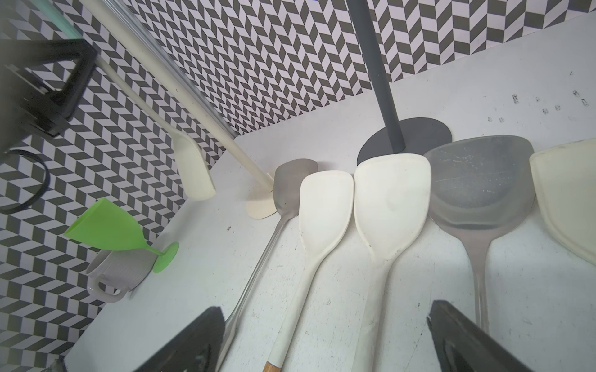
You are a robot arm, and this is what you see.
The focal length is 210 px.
### Tell me if the tool tip is pointed at the spatula located at (392,179) with no more than 4 cm of miss.
No

### How much more forward travel do the fingers need to be level with the spatula located at (392,179) in centimetres? Roughly is fine.
16 cm

